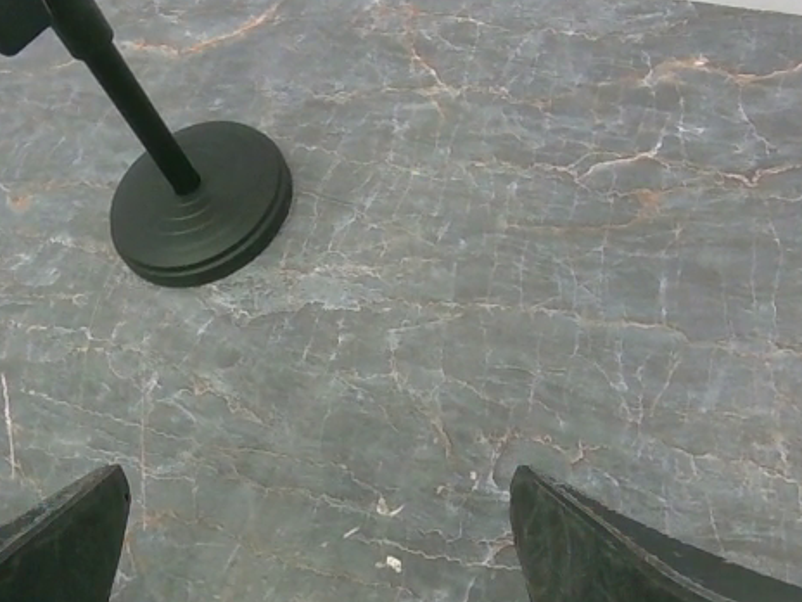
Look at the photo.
How far forward along the gripper's pointing direction does the black round-based stand at 185,241 sit relative to the gripper's fingertips?
Answer:
about 22.6 cm
Operator question: is the black round-based stand at 185,241 on the right of the gripper?
Answer:
no
